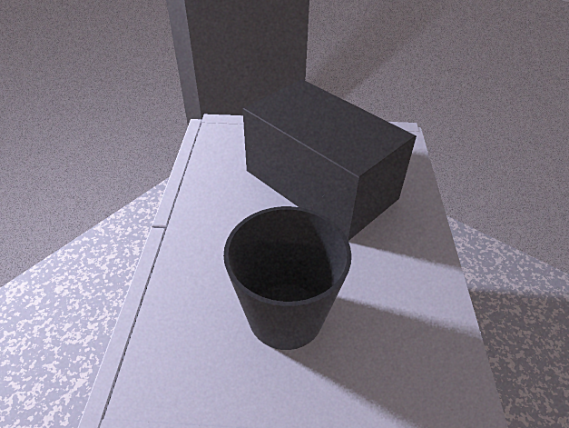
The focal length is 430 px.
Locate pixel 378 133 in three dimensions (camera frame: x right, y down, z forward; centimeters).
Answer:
(8.1, -7.0, 37.4)

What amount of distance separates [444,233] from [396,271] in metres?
0.067

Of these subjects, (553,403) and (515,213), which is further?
(515,213)

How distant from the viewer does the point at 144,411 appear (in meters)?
0.283

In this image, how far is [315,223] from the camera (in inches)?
12.06

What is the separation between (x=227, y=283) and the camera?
354mm

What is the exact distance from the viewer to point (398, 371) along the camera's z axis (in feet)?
0.998

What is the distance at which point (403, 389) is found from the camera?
0.968 feet

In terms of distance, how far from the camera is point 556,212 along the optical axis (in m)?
1.805

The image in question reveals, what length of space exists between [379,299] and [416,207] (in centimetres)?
11.7

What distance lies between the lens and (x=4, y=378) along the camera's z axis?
2.038 ft

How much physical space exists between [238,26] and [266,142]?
1.212 m

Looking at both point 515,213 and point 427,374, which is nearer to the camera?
point 427,374

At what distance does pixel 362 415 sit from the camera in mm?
283

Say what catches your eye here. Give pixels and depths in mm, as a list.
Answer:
- cup [287,272]: 341 mm
- box [327,154]: 352 mm

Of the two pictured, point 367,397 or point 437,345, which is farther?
point 437,345

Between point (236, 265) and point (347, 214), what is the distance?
0.383 feet

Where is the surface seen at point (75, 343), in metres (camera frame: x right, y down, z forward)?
(-0.317, 0.197, 0.660)
